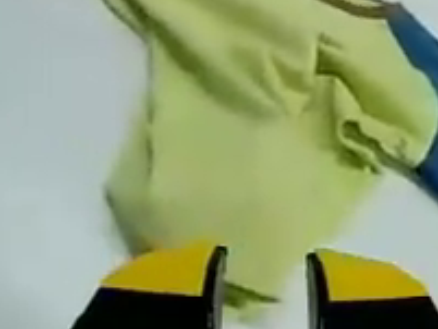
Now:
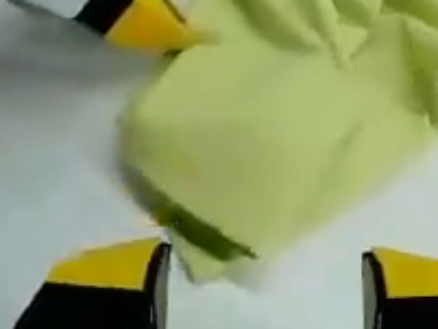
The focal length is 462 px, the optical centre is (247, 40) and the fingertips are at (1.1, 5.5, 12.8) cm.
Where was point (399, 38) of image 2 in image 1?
[329, 106]
